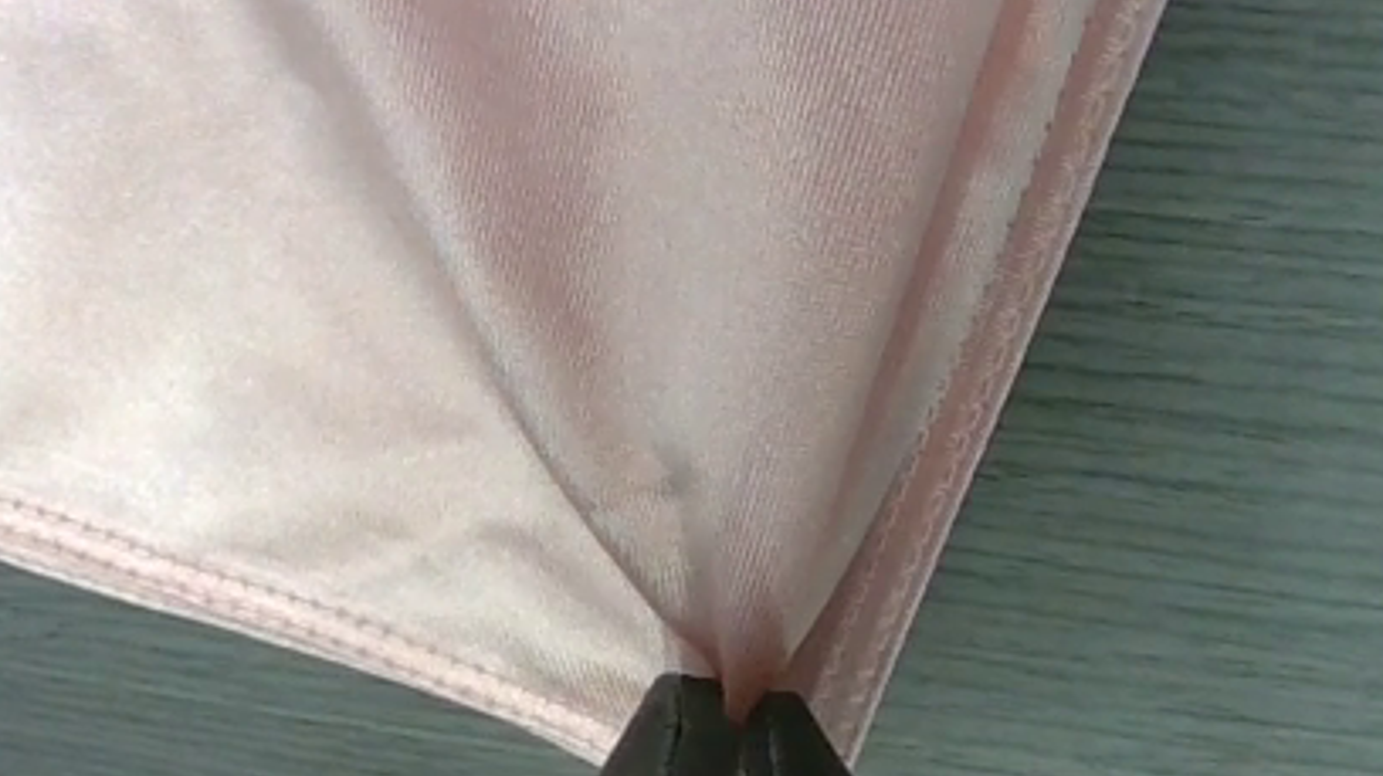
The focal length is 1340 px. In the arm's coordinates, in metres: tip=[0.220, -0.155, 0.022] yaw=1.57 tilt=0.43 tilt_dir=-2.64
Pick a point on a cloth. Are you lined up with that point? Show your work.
Cloth: pixel (442, 215)
Spot straight below the gripper: (754, 657)
Error right in the image ≈ -0.033 m
Error up in the image ≈ 0.053 m
Image right, in the arm's axes = (cos(yaw), sin(yaw)) = (cos(1.57), sin(1.57)) = (0.001, 1.000)
Image up, in the arm's axes = (-sin(yaw), cos(yaw)) = (-1.000, 0.001)
Move = error right * image right + error up * image up = -0.033 * (0.001, 1.000) + 0.053 * (-1.000, 0.001) = (-0.053, -0.033) m
New position = tip + move = (0.220, -0.155) + (-0.053, -0.033) = (0.167, -0.188) m
Length of the move = sqrt((-0.053)^2 + (-0.033)^2) = 0.062 m
Lined up (within 0.02 m)? 0.062 >= 0.02, so no
